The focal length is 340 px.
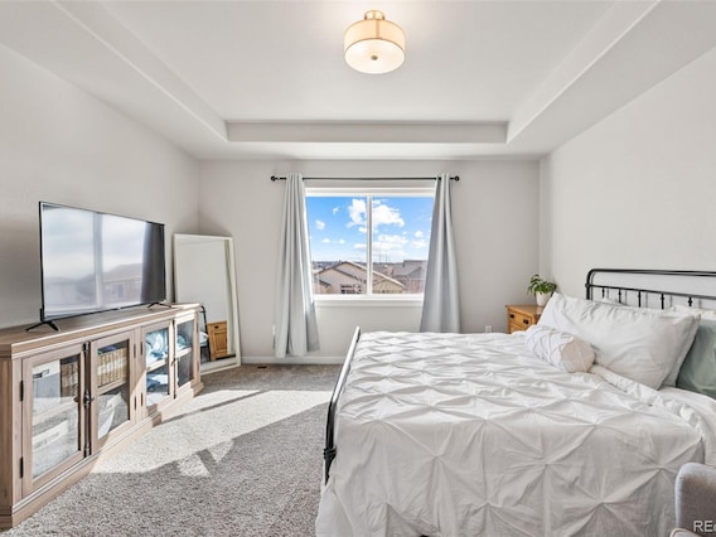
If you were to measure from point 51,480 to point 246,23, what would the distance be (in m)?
2.79

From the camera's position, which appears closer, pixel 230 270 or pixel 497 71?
pixel 497 71

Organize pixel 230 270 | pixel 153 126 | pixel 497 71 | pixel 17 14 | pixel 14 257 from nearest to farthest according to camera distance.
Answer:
1. pixel 17 14
2. pixel 14 257
3. pixel 497 71
4. pixel 153 126
5. pixel 230 270

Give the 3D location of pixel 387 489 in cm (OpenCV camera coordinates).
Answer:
(11, 84, 129)

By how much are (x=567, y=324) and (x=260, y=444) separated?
7.30 feet

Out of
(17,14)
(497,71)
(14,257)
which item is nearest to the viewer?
(17,14)

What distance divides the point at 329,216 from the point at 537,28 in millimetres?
2850

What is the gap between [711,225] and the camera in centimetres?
188

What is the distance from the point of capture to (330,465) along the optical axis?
1375mm

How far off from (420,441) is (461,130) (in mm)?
3144

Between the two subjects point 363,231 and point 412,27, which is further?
point 363,231

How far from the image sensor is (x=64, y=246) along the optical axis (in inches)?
84.7

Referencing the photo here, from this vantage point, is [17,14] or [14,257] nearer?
[17,14]

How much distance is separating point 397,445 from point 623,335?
1.39 metres

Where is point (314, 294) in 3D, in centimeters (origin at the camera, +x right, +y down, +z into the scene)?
(-54, 33, 434)

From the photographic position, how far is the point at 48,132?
234 cm

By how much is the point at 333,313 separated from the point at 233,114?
2412 mm

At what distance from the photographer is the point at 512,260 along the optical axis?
4099 millimetres

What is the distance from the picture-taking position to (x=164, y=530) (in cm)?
167

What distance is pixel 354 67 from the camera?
208 cm

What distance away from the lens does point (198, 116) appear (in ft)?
9.98

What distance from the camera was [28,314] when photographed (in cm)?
222

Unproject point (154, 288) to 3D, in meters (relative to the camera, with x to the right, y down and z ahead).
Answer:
(-1.75, 0.17, 3.04)
